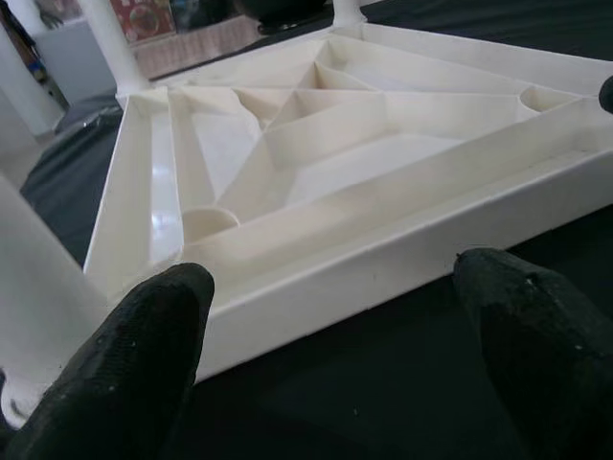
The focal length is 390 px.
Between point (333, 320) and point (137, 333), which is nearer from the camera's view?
point (137, 333)

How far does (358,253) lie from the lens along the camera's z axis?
0.153 meters

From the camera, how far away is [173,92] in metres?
0.465

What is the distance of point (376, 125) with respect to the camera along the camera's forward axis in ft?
0.997

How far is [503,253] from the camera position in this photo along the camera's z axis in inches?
3.52

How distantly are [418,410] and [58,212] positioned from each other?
0.341 metres

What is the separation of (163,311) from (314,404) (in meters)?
0.102

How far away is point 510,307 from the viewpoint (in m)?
0.076

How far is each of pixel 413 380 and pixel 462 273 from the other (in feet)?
0.243

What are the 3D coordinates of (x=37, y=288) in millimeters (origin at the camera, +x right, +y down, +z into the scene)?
(-81, 18, 116)

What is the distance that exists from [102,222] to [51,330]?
0.261ft

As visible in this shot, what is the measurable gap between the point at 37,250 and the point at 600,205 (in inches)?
8.88

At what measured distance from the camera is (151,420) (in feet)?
0.214

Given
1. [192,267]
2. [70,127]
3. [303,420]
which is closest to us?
[192,267]

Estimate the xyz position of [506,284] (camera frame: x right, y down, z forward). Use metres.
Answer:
(0.040, 0.011, 0.079)

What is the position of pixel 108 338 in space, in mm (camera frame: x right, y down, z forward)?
(-34, 18, 66)

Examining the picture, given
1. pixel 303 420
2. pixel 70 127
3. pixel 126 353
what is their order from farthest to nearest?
pixel 70 127 → pixel 303 420 → pixel 126 353

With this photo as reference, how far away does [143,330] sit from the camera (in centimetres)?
6.9

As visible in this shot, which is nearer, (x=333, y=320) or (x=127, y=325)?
(x=127, y=325)

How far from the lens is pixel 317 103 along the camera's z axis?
1.133ft

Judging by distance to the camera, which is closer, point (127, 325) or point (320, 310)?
point (127, 325)

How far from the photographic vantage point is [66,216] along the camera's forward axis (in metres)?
0.335
